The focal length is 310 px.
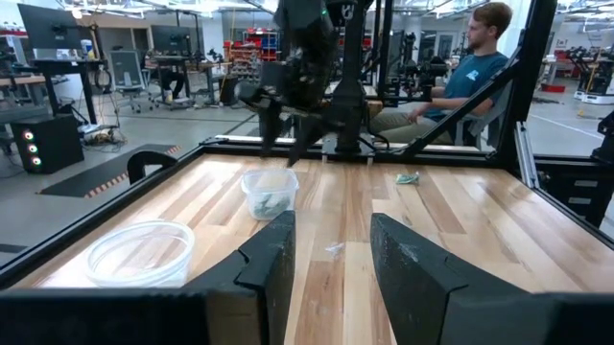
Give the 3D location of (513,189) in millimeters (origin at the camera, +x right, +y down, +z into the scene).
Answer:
(415, 28, 626)

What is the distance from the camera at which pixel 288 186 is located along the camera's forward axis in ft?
1.744

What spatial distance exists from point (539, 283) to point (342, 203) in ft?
0.964

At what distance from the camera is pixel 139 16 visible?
4448mm

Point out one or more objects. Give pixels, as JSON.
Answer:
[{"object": "seated person", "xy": [460, 81]}]

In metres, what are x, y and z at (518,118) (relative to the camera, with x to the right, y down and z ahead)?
(0.479, -0.131, 0.704)

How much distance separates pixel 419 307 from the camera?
0.070 m

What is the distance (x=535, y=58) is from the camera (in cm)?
65.2

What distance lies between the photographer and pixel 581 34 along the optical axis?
156.14 inches

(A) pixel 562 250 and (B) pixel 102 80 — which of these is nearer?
(A) pixel 562 250

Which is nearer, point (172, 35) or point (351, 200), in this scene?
point (351, 200)

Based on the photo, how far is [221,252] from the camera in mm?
405

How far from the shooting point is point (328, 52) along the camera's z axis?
1.411 ft

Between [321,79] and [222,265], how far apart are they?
399 mm

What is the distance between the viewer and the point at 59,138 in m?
2.884

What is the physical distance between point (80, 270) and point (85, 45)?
14.175 ft

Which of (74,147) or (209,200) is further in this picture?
(74,147)

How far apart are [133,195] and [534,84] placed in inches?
33.28
